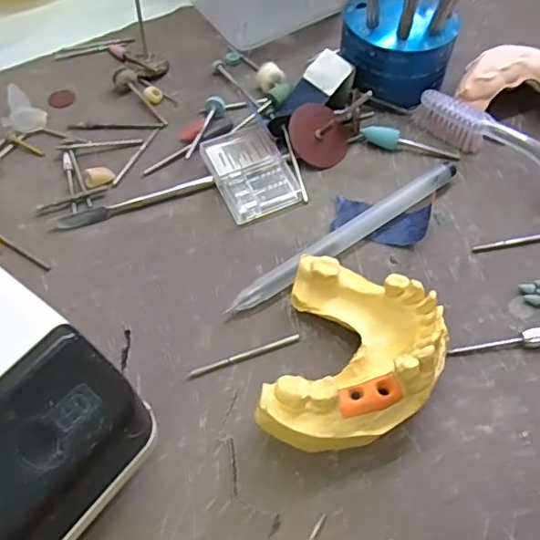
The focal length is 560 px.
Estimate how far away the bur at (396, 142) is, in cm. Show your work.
Opposite edges: (360, 132), (459, 154)
Actual span parallel to the image plane ≈ 5.0 cm
Span in pixels = sqrt((459 - 360)^2 + (154 - 132)^2) = 101 px
Depth = focal length * actual span / span in pixels = 560 * 5.0 / 101 = 27.7 cm
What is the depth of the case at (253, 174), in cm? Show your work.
Opposite edges: (237, 130), (270, 214)
Actual span parallel to the image plane ≈ 4.3 cm
Span in pixels = sqrt((270 - 237)^2 + (214 - 130)^2) = 90 px
Depth = focal length * actual span / span in pixels = 560 * 4.3 / 90 = 26.8 cm
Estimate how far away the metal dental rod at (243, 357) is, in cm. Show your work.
Opposite edges: (187, 376), (300, 337)
Actual span parallel to the image plane ≈ 4.6 cm
Span in pixels = sqrt((300 - 187)^2 + (376 - 337)^2) = 120 px
Depth = focal length * actual span / span in pixels = 560 * 4.6 / 120 = 21.5 cm
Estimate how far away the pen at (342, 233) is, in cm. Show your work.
Opposite edges: (225, 313), (455, 166)
Actual span parallel to the image plane ≈ 12.1 cm
Span in pixels = sqrt((455 - 225)^2 + (313 - 166)^2) = 273 px
Depth = focal length * actual span / span in pixels = 560 * 12.1 / 273 = 24.8 cm
